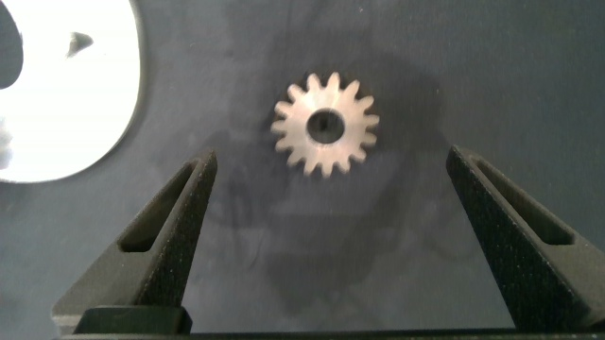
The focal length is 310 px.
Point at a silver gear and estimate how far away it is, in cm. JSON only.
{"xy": [333, 99], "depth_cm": 12.4}
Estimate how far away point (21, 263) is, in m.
0.186
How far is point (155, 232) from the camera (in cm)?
8.5
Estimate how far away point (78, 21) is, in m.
0.121
